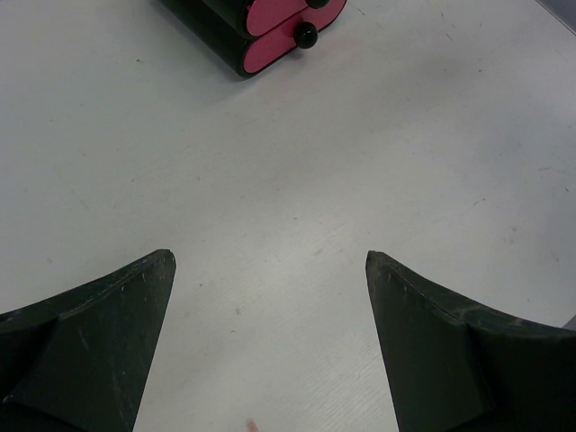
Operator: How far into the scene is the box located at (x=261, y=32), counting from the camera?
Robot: 37.7 centimeters
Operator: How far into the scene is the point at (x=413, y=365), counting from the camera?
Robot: 9.7 centimeters
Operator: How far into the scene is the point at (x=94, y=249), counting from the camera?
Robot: 35.1 centimeters
